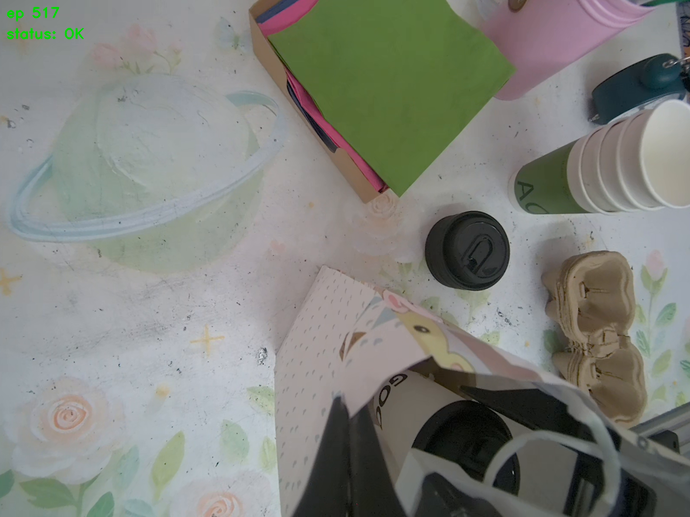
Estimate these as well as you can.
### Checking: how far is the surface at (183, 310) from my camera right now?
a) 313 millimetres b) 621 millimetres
a) 313 millimetres

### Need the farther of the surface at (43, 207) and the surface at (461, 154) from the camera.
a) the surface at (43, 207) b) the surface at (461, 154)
b) the surface at (461, 154)

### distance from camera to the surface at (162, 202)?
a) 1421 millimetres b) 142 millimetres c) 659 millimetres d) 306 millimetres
d) 306 millimetres

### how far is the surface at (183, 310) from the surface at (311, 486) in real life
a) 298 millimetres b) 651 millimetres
a) 298 millimetres

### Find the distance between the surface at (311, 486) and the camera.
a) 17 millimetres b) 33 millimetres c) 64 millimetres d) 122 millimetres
c) 64 millimetres

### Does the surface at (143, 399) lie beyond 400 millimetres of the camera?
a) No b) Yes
a) No

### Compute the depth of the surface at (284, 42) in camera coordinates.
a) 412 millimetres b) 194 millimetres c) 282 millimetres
c) 282 millimetres

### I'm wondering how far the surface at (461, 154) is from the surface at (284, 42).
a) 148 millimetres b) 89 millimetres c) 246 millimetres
c) 246 millimetres

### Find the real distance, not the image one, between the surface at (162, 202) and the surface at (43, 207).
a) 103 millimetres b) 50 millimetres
a) 103 millimetres

